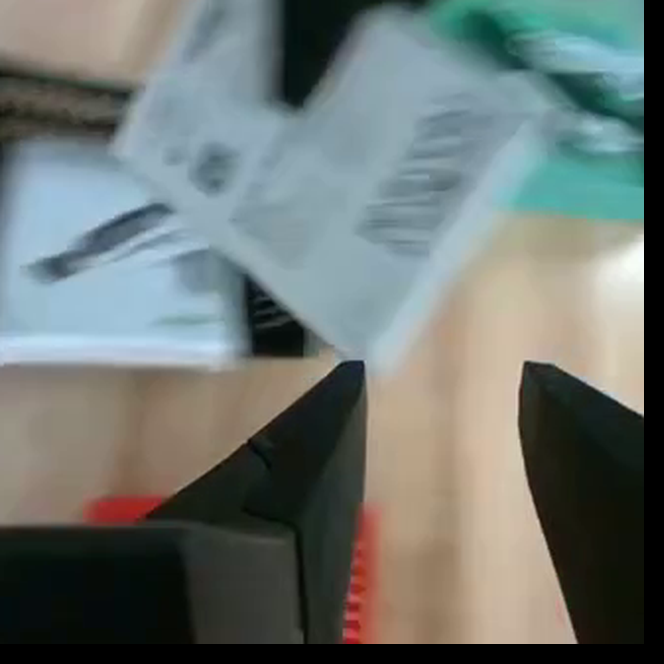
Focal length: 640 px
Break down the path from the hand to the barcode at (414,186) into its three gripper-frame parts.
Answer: 5 mm to the left, 19 mm up, 80 mm forward
